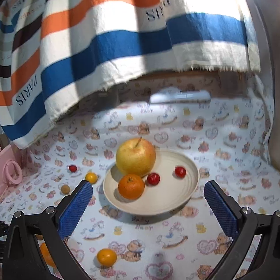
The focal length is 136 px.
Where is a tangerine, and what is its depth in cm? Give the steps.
Location: (131, 186)
Edge pixels: (118, 181), (143, 192)
Size in pixels = √((143 - 118)² + (192 - 181)²) = 27 px
Actual size ≈ 4.9 cm
Depth = focal length · actual size / size in pixels = 136 · 4.9 / 27 = 24.7 cm
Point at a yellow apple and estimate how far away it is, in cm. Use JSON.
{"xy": [136, 156], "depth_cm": 25.7}
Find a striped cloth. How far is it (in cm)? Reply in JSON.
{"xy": [104, 48], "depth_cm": 19.6}
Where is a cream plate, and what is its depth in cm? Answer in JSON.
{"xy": [193, 170], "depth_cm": 27.1}
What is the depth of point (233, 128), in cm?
29.8
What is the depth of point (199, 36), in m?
0.171
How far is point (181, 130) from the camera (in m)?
0.320
